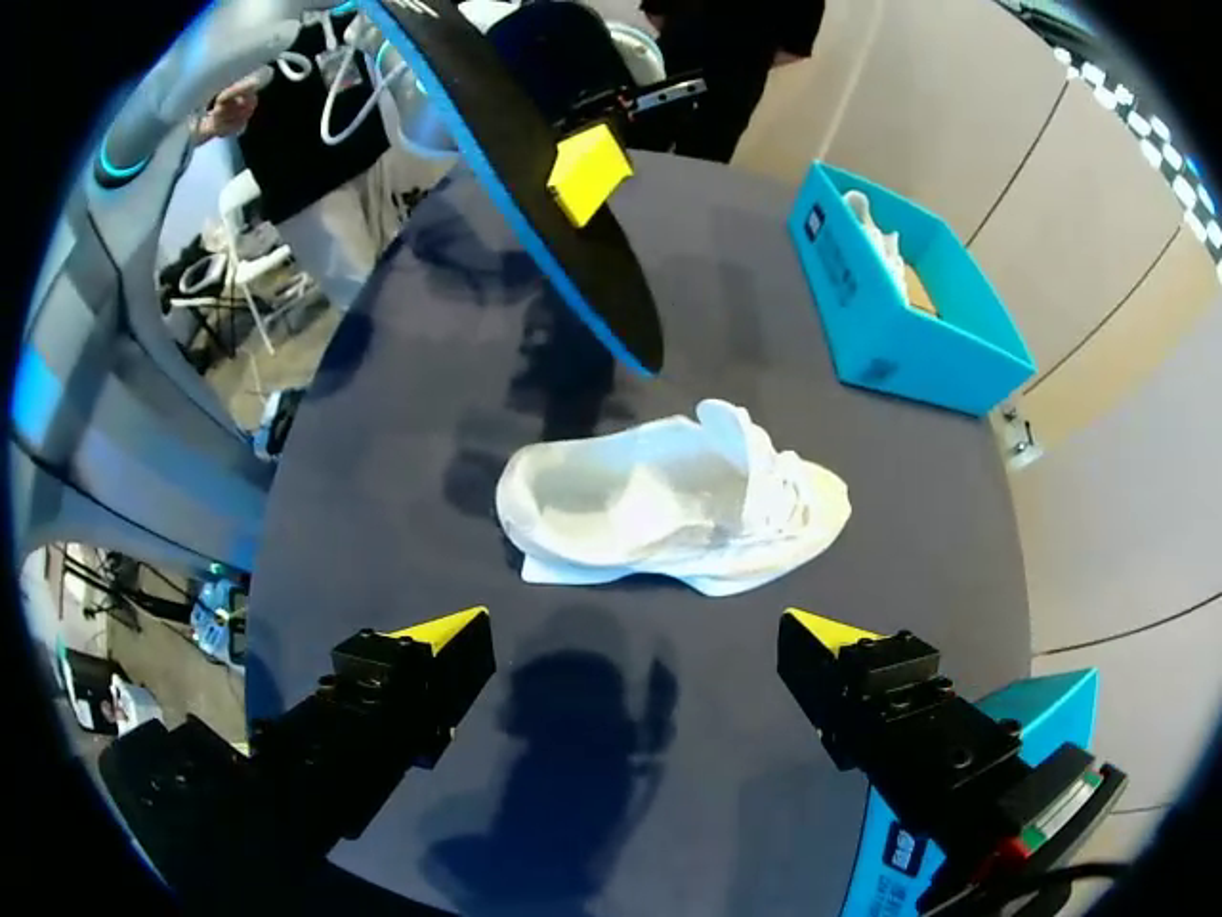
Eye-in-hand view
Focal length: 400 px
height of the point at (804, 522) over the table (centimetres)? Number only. 6.5
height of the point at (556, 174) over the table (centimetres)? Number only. 26.9
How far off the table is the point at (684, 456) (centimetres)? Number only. 9.3
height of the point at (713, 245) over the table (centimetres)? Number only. 0.0
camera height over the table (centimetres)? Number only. 33.0
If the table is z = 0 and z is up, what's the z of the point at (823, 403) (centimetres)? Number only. 0.0
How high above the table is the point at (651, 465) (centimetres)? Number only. 7.7
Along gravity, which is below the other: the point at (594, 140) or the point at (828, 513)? point at (828, 513)
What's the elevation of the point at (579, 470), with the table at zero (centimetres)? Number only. 7.2
